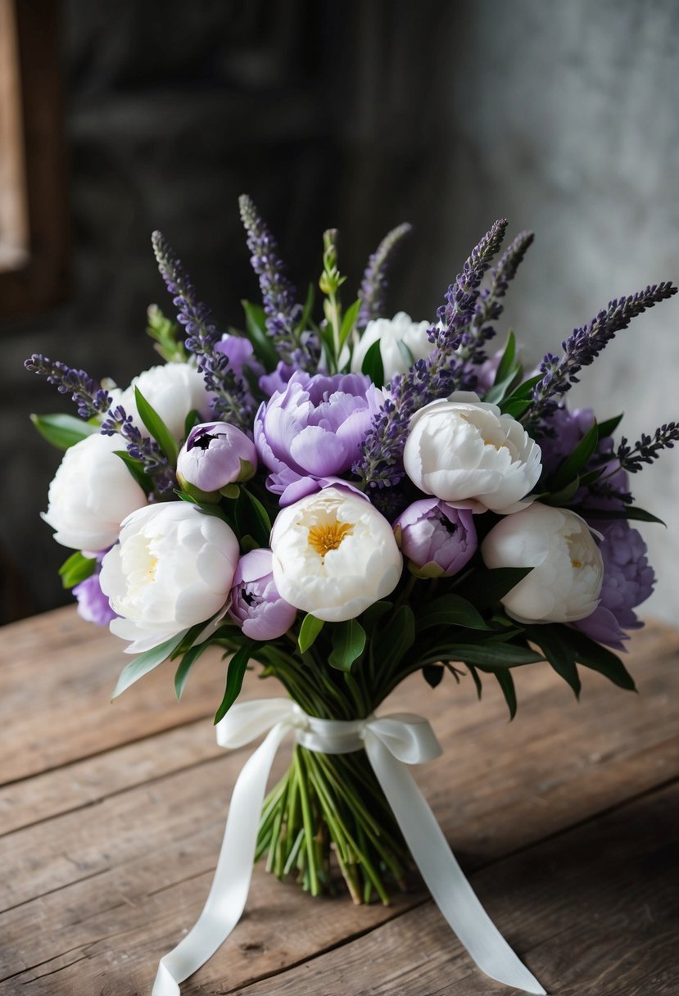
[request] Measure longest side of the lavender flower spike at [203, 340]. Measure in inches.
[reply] 5.8
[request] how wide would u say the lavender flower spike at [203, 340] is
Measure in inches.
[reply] 0.9
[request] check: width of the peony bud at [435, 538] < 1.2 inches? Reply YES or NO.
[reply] NO
